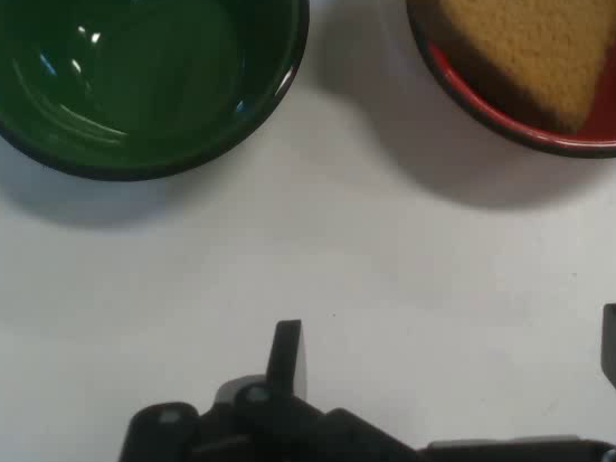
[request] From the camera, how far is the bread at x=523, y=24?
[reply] 29.6 centimeters
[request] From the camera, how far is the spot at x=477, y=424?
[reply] 32.1 centimeters
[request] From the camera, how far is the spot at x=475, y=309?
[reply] 33.1 centimeters
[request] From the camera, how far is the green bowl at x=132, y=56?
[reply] 35.4 centimeters
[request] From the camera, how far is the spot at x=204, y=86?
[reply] 35.1 centimeters
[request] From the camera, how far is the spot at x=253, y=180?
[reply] 34.5 centimeters
